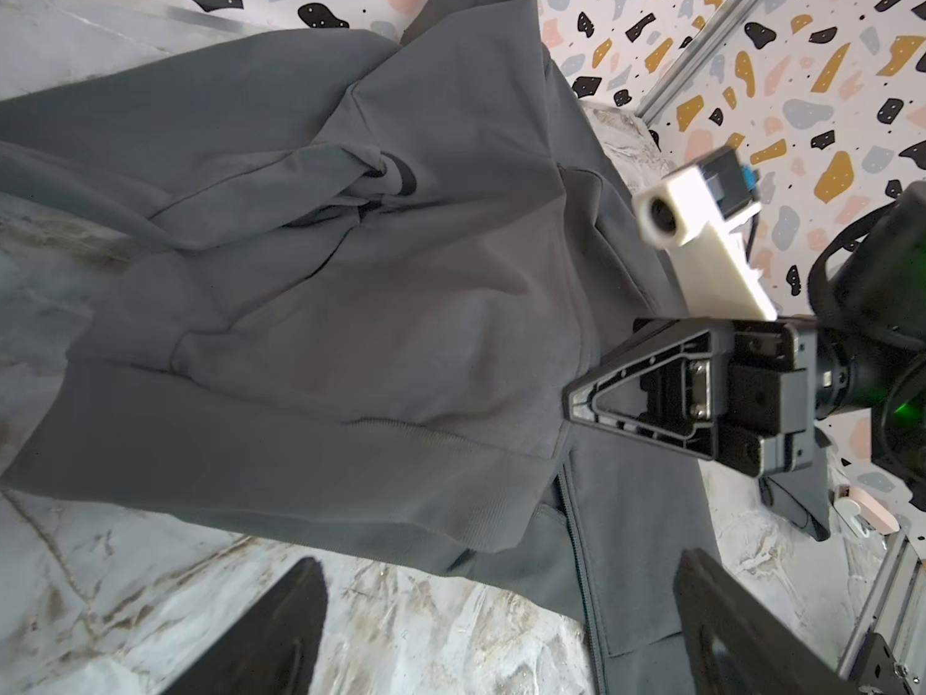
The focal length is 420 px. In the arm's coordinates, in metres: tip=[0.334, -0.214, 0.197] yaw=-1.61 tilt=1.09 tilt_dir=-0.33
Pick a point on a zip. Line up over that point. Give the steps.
Zip: at (595, 660)
Where the gripper would land: (334, 605)
Offset right in the image ≈ 0.182 m
Offset up in the image ≈ -0.030 m
Image right, in the arm's axes = (cos(yaw), sin(yaw)) = (cos(-1.61), sin(-1.61)) = (-0.039, -0.999)
Image up, in the arm's axes = (-sin(yaw), cos(yaw)) = (0.999, -0.039)
Move = offset right · image right + offset up · image up = 0.182 · (-0.039, -0.999) + (-0.030) · (0.999, -0.039) = (-0.037, -0.181) m
New position = tip + move = (0.334, -0.214) + (-0.037, -0.181) = (0.297, -0.395) m
Length of the move = √((-0.037)² + (-0.181)²) = 0.185 m
Lined up already (within 0.02 m)? 0.185 ≥ 0.02, so no
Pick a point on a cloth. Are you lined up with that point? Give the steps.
Cloth: at (336, 170)
Where the gripper would land: (334, 605)
Offset right in the image ≈ -0.056 m
Offset up in the image ≈ 0.232 m
Image right, in the arm's axes = (cos(yaw), sin(yaw)) = (cos(-1.61), sin(-1.61)) = (-0.039, -0.999)
Image up, in the arm's axes = (-sin(yaw), cos(yaw)) = (0.999, -0.039)
Move = offset right · image right + offset up · image up = -0.056 · (-0.039, -0.999) + 0.232 · (0.999, -0.039) = (0.234, 0.047) m
New position = tip + move = (0.334, -0.214) + (0.234, 0.047) = (0.568, -0.167) m
Length of the move = √(0.234² + 0.047²) = 0.239 m
Lined up (within 0.02 m)? 0.239 ≥ 0.02, so no
